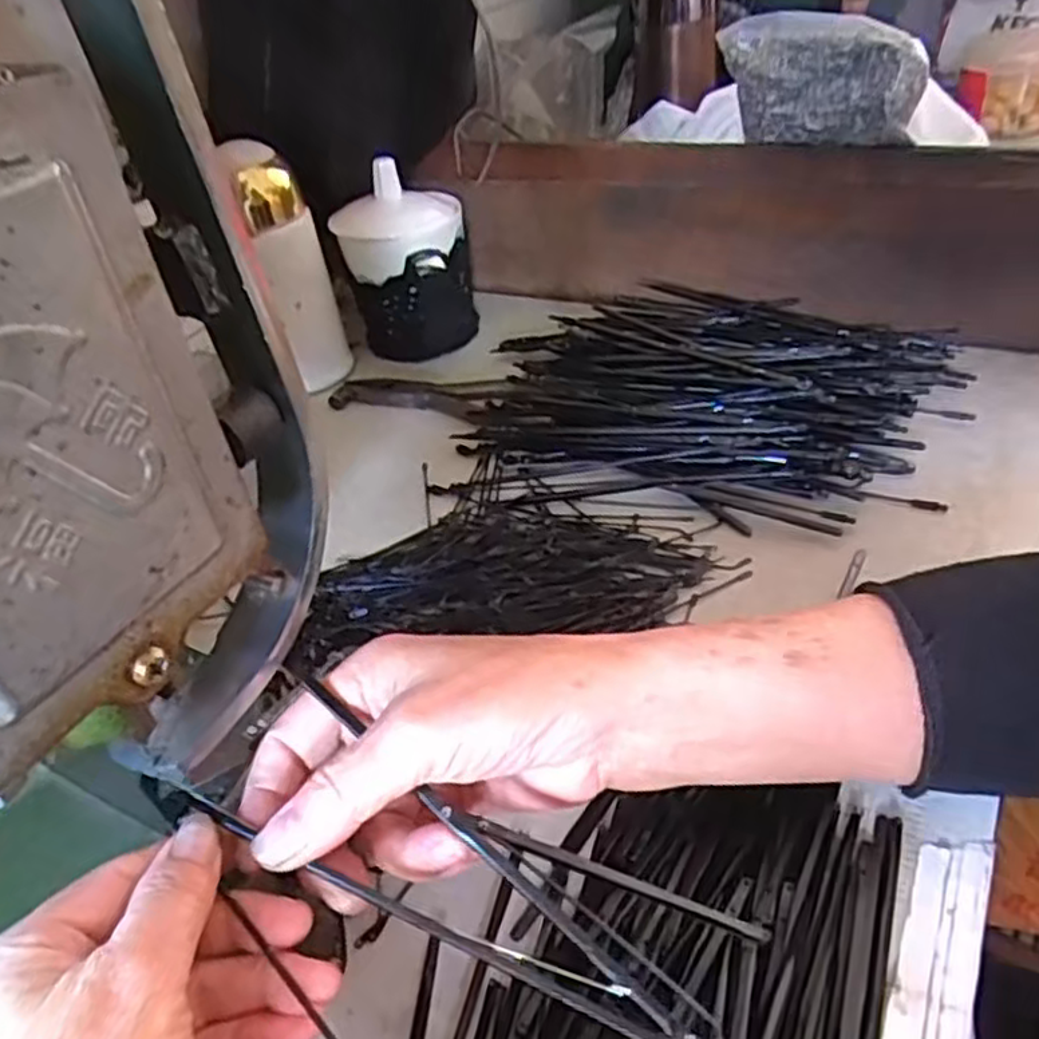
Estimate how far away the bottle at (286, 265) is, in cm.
55.9
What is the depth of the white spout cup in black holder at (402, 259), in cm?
58.3
